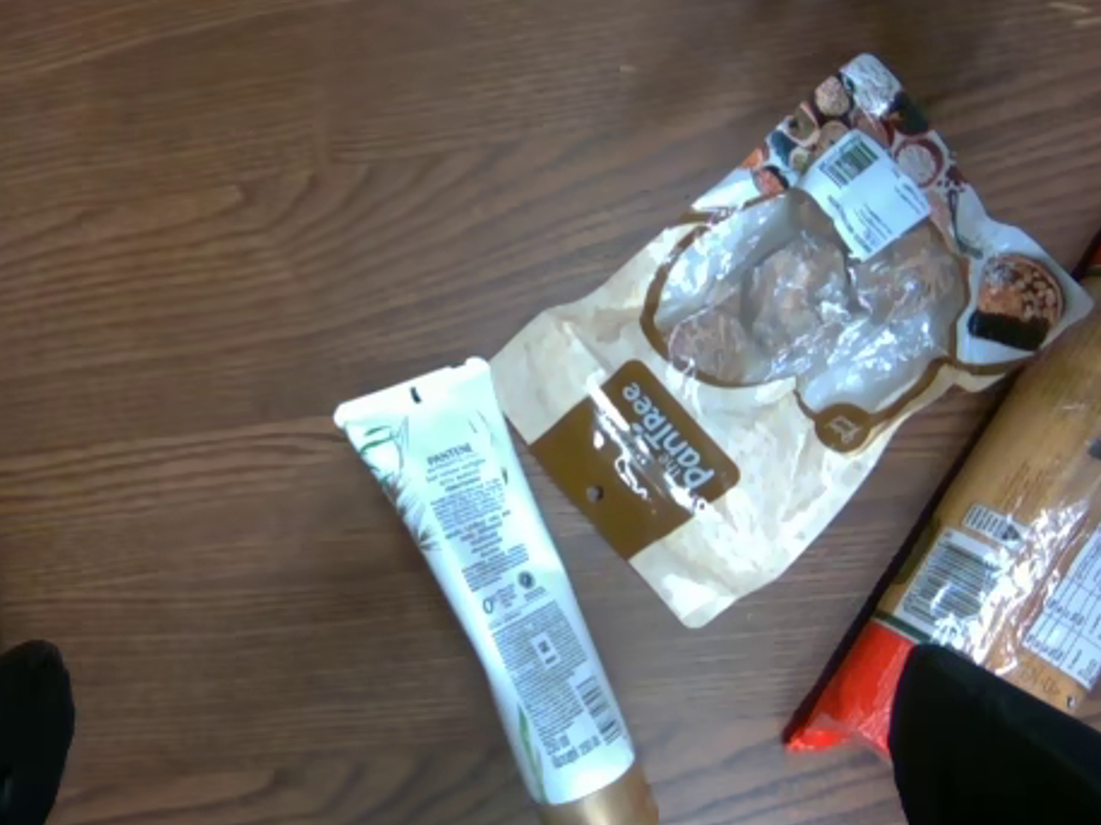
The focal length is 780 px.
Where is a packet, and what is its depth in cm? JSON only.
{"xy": [710, 393], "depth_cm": 33.5}
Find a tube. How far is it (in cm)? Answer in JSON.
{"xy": [426, 429], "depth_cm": 34.6}
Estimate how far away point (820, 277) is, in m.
0.34
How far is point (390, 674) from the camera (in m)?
0.36
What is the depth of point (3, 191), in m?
0.41
